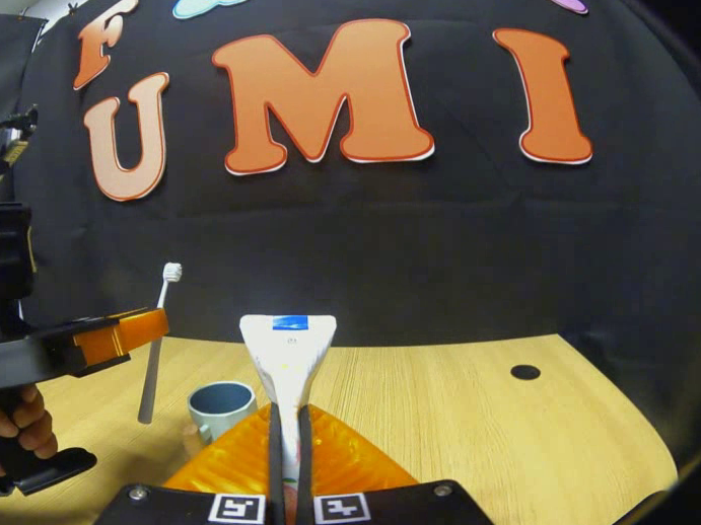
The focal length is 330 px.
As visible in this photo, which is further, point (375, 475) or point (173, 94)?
point (173, 94)

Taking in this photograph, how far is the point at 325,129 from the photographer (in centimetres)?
48.6

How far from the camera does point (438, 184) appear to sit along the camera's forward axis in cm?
49.5

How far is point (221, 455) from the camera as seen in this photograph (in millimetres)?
88

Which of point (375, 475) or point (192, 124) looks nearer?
point (375, 475)

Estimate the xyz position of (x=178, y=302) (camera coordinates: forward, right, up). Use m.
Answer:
(0.649, -0.384, -0.104)

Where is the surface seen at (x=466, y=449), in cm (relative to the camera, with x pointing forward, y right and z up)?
(31.1, 15.2, -24.7)

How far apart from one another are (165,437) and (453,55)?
773 mm

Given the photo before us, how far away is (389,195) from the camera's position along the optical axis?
1.690ft

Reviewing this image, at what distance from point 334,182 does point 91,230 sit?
643mm

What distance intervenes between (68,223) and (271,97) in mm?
656

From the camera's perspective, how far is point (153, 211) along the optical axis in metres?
0.589

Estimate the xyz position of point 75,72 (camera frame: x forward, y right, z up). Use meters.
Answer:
(0.498, -0.720, 0.631)

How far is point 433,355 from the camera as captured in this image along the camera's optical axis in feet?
1.801

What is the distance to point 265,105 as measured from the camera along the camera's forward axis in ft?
1.596

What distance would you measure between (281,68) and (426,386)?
2.083 ft

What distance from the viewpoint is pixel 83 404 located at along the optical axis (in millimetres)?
340

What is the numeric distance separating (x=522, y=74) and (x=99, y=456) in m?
0.890

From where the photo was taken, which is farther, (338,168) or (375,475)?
(338,168)

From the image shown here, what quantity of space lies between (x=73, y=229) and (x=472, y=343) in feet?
3.305

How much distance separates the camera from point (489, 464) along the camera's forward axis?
27.7cm
